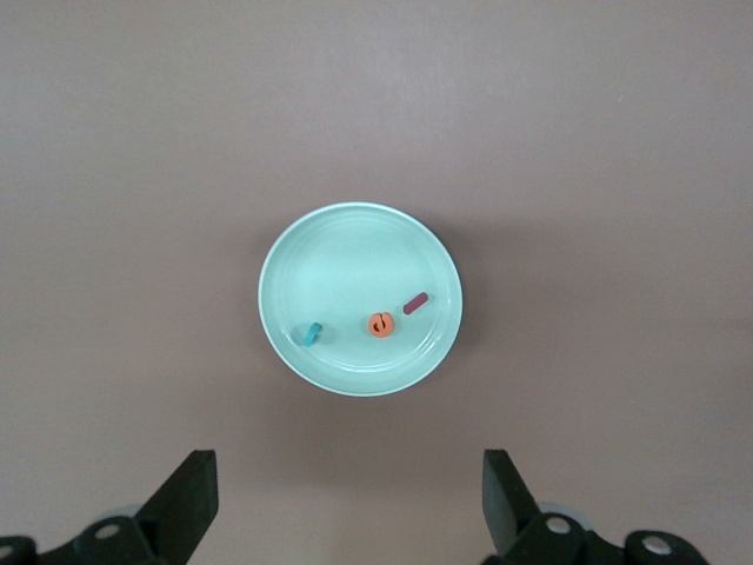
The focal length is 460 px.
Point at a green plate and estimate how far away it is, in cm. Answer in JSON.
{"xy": [351, 261], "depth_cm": 45.1}
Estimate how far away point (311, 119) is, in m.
0.42
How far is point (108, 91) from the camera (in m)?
0.42
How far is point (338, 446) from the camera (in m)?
0.52
